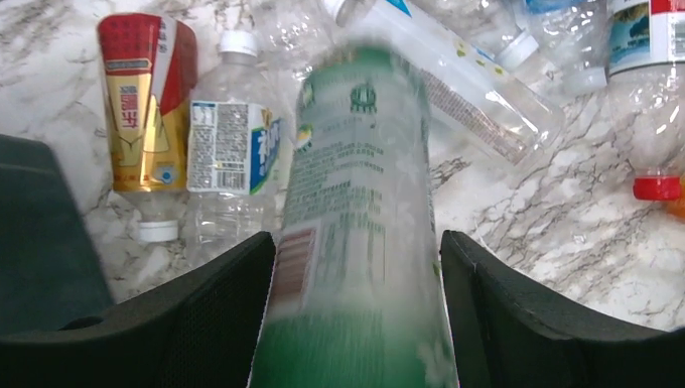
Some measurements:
the point at column 584, row 336 observed depth (centimeters):
6.0
camera-to-point at column 17, row 69 distance (centimeters):
43.8
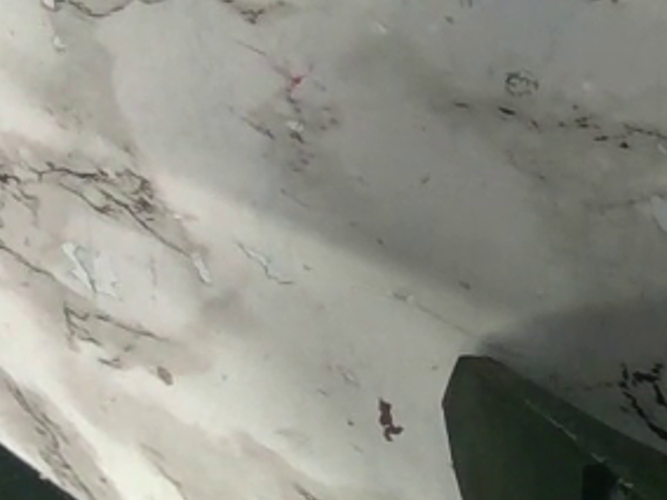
the point at column 581, row 177 observed depth (centimeters):
12.7
camera-to-point at column 381, row 57 distance (centimeters):
13.3
